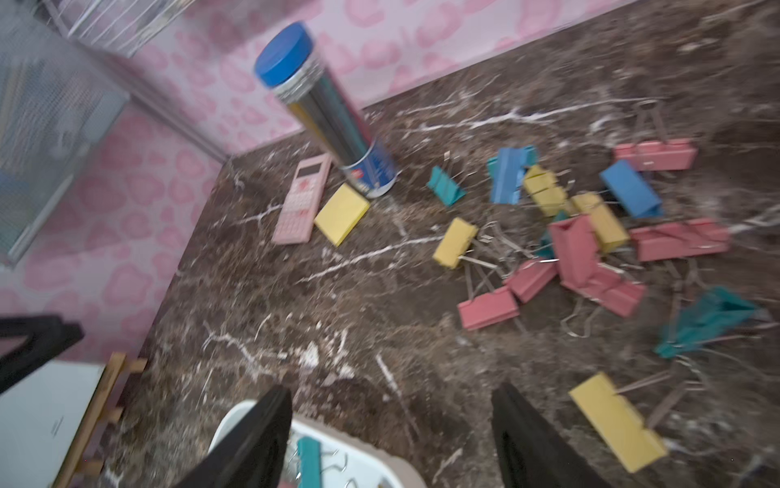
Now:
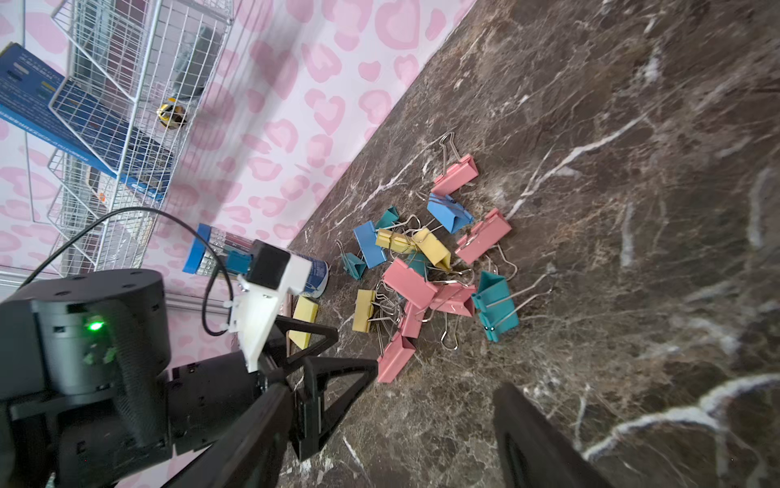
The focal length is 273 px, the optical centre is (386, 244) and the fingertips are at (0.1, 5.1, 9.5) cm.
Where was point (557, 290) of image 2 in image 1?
[765, 341]
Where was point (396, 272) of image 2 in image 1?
[577, 233]
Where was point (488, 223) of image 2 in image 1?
[688, 230]
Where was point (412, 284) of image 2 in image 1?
[579, 253]
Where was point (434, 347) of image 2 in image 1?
[549, 323]
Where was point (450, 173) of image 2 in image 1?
[647, 149]
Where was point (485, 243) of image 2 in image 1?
[677, 250]
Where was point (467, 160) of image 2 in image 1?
[684, 146]
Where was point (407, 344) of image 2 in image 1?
[516, 305]
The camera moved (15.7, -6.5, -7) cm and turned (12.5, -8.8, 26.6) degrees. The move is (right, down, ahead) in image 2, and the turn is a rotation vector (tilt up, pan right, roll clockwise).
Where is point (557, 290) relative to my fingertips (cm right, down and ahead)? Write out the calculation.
Same point in image 1: (765, 341)
Lens distortion: small
With the camera's turn undone = (765, 341) rotated by (-12.5, 8.8, -26.6) degrees = (963, 187)
Shift in x = 963 - 557 = 406 px
Pixels from centre = 963 - 386 = 577 px
Depth = (focal length * move right - pixels from centre * move ahead) / shift = (273 * 15.7 - 577 * (-7)) / 406 = (4286.1 - (-4039)) / 406 = 8325.1 / 406 = 20.5 cm
Right of the camera ~ 12.9 cm
Down from the camera ~ 3.2 cm
From the fingertips = (right, down, depth) - fingertips = (12.9, 3.2, 20.5) - (0.1, 5.1, 9.5) = (12.8, -1.9, 11.0) cm
Would the fingertips close on that exact spot? no
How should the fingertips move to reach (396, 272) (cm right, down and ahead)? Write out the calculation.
Same point in image 1: (577, 233)
Lens distortion: small
With the camera's turn undone = (577, 233) rotated by (-12.5, 8.8, -26.6) degrees = (626, 189)
Shift in x = 626 - 396 = 230 px
Pixels from centre = 626 - 386 = 240 px
Depth = (focal length * move right - pixels from centre * move ahead) / shift = (273 * 15.7 - 240 * (-7)) / 230 = (4286.1 - (-1680)) / 230 = 5966.1 / 230 = 25.9 cm
Right of the camera ~ 0.9 cm
Down from the camera ~ 2.4 cm
From the fingertips = (right, down, depth) - fingertips = (0.9, 2.4, 25.9) - (0.1, 5.1, 9.5) = (0.8, -2.7, 16.4) cm
Would the fingertips close on that exact spot? no
